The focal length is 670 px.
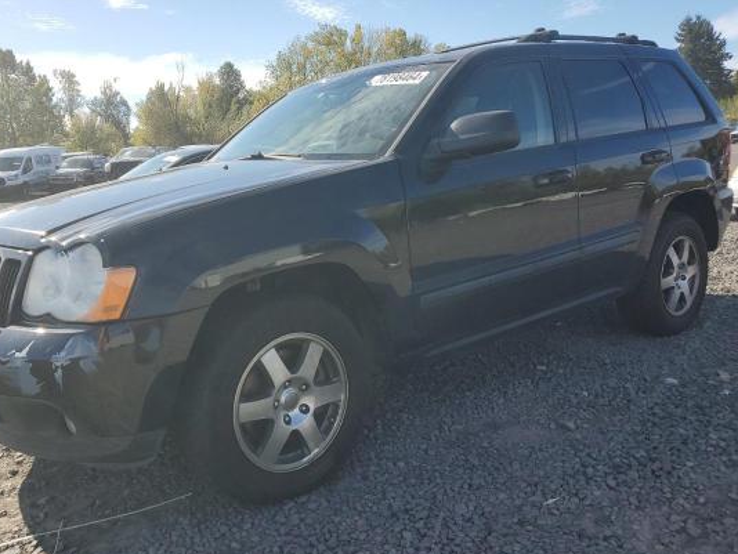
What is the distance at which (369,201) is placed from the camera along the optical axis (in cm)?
287

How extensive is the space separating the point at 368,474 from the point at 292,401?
0.56 meters

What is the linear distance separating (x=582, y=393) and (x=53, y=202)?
115 inches

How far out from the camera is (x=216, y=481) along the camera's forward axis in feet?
8.38

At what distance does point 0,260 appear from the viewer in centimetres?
255

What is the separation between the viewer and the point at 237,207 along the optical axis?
99.8 inches

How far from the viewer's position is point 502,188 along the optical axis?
11.0 ft

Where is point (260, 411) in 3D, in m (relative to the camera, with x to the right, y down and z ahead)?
(-0.43, 0.53, 2.60)

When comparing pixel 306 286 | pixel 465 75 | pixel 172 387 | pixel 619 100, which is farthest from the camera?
pixel 619 100

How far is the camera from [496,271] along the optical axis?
3376mm

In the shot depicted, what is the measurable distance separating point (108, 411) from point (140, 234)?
622mm

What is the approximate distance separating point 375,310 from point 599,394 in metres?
1.54

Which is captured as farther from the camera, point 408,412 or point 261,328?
point 408,412

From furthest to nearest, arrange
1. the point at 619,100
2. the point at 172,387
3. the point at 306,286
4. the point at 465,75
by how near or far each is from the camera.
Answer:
the point at 619,100
the point at 465,75
the point at 306,286
the point at 172,387

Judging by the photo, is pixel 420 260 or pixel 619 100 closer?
pixel 420 260

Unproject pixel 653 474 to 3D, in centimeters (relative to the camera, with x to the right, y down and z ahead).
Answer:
(120, 83, 287)

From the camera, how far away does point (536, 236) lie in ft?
11.7

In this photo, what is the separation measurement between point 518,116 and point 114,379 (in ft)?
8.10

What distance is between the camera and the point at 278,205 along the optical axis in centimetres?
263

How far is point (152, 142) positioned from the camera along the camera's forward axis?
176 feet

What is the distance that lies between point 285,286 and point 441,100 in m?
1.22

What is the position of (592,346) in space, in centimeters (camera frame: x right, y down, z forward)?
(150, 47, 456)

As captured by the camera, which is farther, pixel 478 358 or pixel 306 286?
pixel 478 358
